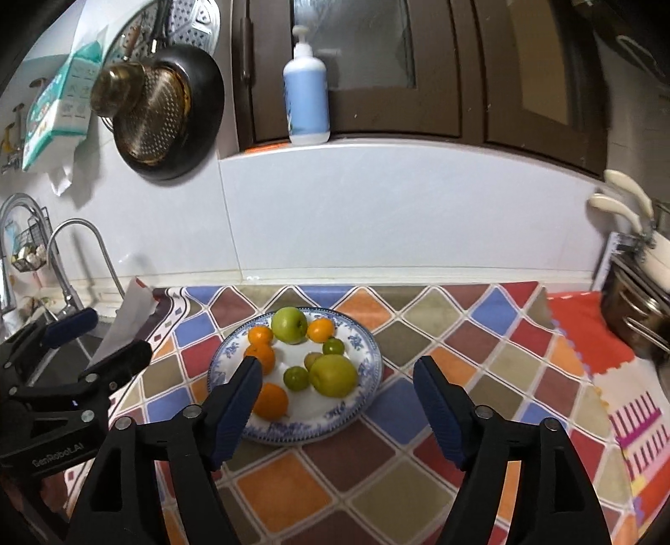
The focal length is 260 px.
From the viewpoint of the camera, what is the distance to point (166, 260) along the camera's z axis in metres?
0.43

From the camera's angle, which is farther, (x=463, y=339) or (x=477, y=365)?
(x=463, y=339)

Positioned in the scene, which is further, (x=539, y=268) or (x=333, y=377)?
(x=539, y=268)

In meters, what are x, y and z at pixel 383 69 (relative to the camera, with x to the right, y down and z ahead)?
(0.075, -0.326, 0.320)

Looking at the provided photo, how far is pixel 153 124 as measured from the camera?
0.26 m

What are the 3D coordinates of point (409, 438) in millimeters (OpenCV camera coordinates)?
(75, 167, 218)

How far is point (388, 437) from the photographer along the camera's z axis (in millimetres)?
221

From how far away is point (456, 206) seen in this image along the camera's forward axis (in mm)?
345

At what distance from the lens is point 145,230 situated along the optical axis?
0.40m

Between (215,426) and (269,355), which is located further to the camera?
(269,355)

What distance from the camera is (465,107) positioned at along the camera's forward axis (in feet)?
1.06

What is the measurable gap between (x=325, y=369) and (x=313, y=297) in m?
0.16

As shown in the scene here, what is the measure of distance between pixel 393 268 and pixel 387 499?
1.052 feet

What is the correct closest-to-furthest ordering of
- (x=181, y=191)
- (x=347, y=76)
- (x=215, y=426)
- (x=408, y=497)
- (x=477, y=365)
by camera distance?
(x=215, y=426) < (x=408, y=497) < (x=477, y=365) < (x=347, y=76) < (x=181, y=191)

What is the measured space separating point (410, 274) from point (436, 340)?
4.45 inches

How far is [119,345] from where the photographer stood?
13.11 inches

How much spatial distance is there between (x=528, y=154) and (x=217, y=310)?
2.046 ft

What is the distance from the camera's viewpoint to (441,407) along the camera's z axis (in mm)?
79

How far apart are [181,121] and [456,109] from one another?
409 mm

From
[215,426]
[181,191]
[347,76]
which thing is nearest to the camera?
[215,426]

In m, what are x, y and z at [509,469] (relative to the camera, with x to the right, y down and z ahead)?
(0.176, 0.193, 0.159)

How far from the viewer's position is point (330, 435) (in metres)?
0.23

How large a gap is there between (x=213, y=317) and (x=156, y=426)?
0.38m
